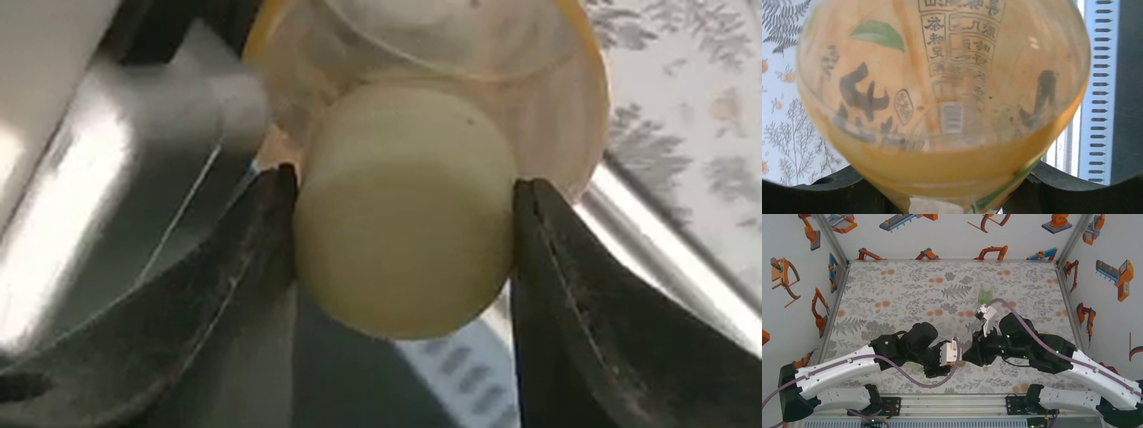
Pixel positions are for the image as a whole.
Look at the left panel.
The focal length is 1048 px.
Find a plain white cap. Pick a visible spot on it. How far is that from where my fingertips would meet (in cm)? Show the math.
Where the fingertips would meet: pixel (410, 194), depth ≈ 14.9 cm
Plain white cap: pixel (404, 211), depth ≈ 13.3 cm
Forward = object depth - fingertip depth = 13.3 - 14.9 = -1.6 cm
Right of the fingertips ≈ 0.0 cm
Down from the fingertips ≈ 0.0 cm
Distance = sqrt(forward^2 + right^2 + down^2) = sqrt((-1.6)^2 + 0.0^2 + 0.0^2) = 1.6 cm
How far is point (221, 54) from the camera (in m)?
0.13
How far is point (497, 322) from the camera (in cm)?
44.4
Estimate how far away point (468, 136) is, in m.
0.14
